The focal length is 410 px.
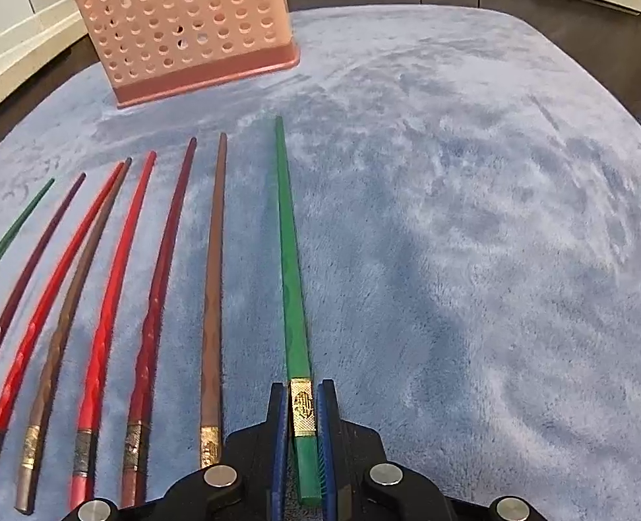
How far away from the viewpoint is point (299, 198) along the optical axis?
20.7 cm

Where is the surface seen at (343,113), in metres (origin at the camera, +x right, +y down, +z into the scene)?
(0.016, -0.098, 0.262)

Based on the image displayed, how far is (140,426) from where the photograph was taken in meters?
0.131

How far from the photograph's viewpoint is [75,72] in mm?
647

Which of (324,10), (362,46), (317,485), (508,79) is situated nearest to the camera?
(317,485)

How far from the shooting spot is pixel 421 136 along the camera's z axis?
232 mm

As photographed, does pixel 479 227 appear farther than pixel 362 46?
No

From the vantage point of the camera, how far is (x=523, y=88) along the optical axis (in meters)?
0.273

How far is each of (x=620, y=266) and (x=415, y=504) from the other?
0.156m

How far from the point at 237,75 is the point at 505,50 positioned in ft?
0.845

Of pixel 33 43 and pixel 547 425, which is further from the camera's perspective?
pixel 33 43

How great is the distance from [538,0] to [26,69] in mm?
961

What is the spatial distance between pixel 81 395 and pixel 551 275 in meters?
0.207

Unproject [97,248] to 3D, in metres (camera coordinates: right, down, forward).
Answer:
(-0.125, -0.009, 0.207)

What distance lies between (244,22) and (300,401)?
0.313 m

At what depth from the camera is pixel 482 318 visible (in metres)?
0.145

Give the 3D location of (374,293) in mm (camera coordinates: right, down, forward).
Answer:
(21, 13, 161)

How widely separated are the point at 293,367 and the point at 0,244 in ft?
0.833

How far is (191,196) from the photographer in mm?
224

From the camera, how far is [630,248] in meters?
0.159

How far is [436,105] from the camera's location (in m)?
0.259

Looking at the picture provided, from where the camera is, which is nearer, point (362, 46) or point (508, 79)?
point (508, 79)

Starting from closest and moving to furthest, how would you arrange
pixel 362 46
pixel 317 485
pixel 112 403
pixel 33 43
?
pixel 317 485
pixel 112 403
pixel 362 46
pixel 33 43
